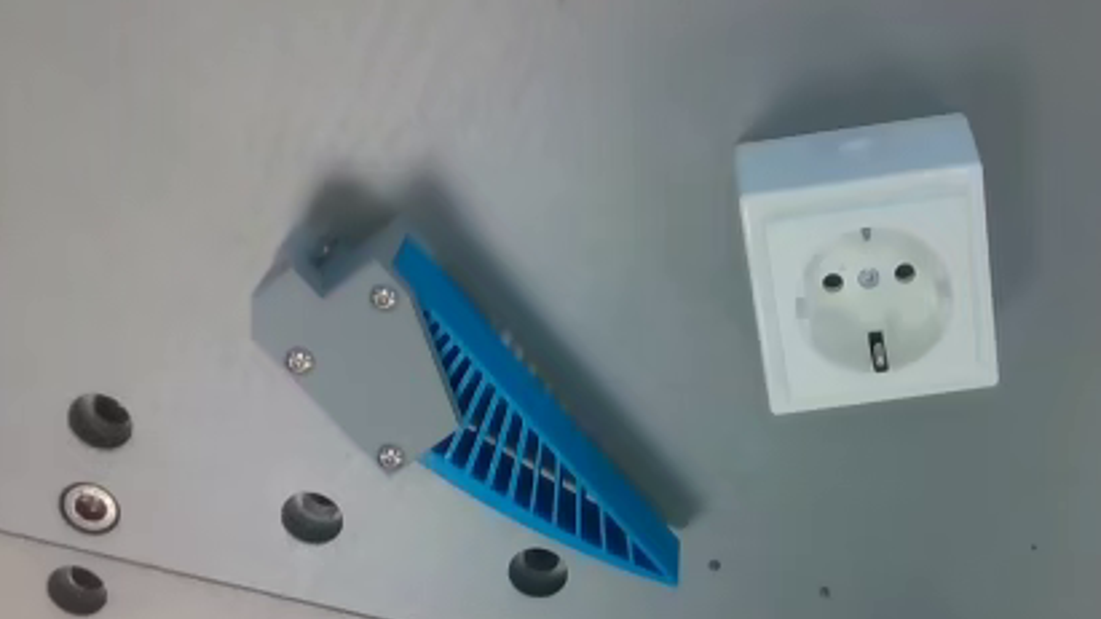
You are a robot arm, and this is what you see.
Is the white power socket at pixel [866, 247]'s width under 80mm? Yes.
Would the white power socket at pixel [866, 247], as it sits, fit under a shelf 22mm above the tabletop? No.
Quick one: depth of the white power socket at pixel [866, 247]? 420mm.
